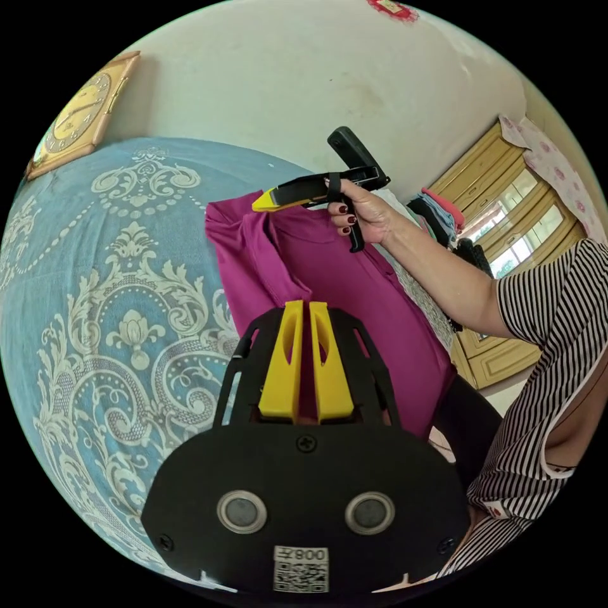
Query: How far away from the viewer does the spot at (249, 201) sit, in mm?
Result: Roughly 421 millimeters.
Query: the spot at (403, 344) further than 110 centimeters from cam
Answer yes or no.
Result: No
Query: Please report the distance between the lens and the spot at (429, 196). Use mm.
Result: Estimated at 1350 millimeters.
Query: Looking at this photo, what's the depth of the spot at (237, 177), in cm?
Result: It's about 50.9 centimeters away.
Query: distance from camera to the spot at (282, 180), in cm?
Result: Looks like 67.0 centimeters.
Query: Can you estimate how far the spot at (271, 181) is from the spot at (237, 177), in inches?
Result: They're about 6.3 inches apart.
